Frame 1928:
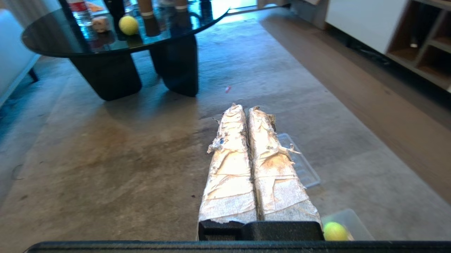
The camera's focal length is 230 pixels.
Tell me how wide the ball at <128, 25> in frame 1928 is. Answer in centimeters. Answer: 7 cm
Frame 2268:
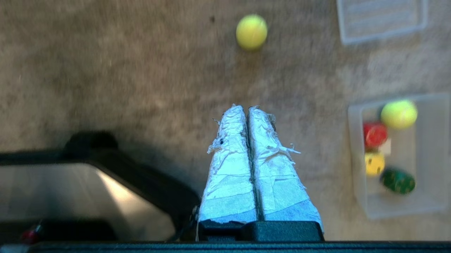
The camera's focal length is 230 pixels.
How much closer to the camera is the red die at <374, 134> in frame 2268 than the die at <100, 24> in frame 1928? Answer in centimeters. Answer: 37 cm
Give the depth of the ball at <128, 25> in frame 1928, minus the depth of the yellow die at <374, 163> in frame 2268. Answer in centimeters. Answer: 29 cm
